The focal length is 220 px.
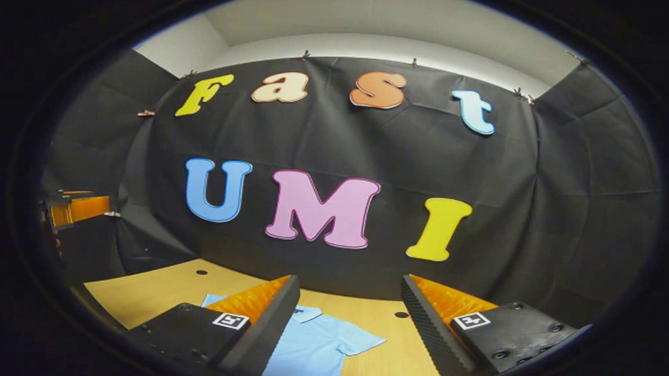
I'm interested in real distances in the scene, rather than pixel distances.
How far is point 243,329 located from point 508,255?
1008 mm

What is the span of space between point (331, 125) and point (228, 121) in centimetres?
42.6

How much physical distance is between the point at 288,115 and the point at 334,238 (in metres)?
0.535

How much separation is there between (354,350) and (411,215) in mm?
564

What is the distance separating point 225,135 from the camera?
72.7 centimetres

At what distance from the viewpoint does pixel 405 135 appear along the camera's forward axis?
2.190 feet

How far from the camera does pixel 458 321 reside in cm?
6.0

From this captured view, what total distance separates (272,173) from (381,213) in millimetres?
422

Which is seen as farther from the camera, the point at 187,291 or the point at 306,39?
the point at 306,39

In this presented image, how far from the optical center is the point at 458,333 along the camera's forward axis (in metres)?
0.054

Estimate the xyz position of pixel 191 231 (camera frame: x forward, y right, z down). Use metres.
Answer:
(0.742, -0.636, 0.206)

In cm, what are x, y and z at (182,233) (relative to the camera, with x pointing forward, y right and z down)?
(74.9, -70.2, 22.4)

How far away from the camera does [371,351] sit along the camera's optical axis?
474 mm

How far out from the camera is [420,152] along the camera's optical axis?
26.14 inches

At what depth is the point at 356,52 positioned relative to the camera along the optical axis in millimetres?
812

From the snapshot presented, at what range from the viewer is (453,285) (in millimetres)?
678

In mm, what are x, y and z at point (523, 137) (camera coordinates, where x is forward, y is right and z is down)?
(606, 815, -268)

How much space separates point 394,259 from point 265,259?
0.501 meters

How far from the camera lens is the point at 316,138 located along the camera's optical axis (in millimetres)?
704
